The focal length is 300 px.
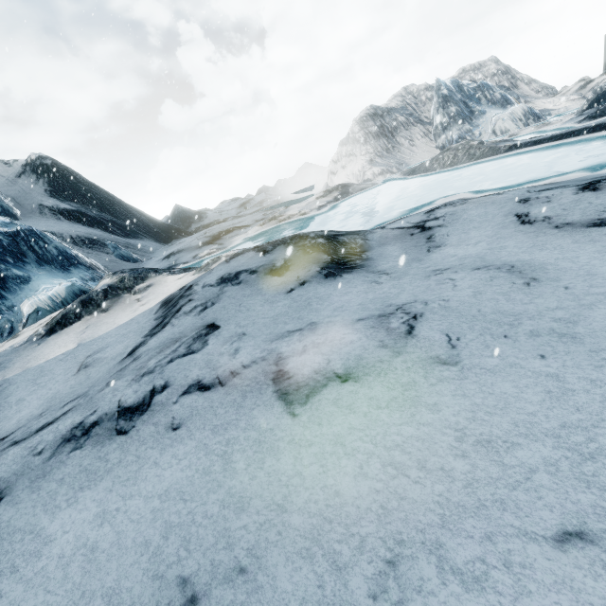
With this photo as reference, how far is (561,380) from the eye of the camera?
2.18m

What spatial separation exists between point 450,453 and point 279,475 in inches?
48.0

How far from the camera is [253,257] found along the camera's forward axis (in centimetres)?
752

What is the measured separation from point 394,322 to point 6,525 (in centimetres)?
418

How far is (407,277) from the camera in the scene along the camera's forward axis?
15.1 ft

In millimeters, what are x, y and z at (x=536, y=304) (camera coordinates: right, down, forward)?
(2355, 14, 3057)

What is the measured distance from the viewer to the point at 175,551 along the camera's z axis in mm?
2031

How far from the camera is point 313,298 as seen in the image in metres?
4.93

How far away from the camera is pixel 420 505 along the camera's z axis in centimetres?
176

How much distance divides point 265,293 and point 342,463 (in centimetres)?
386

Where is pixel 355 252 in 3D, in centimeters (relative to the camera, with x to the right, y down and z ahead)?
(114, -110, 659)

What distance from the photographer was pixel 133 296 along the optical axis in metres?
8.95

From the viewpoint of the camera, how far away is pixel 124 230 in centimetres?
2450

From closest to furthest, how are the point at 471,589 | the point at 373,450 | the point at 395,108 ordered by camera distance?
the point at 471,589, the point at 373,450, the point at 395,108

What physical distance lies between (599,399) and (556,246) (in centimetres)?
287

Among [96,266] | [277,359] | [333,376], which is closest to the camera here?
[333,376]

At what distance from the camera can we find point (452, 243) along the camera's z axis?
5410 millimetres

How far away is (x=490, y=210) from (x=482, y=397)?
514 centimetres

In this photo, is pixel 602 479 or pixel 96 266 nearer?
pixel 602 479

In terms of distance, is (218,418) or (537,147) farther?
(537,147)

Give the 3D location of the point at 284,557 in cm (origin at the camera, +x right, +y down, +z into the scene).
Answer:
(-11, 148, 176)

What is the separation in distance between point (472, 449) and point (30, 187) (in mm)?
32649

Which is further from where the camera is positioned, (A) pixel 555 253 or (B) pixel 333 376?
(A) pixel 555 253
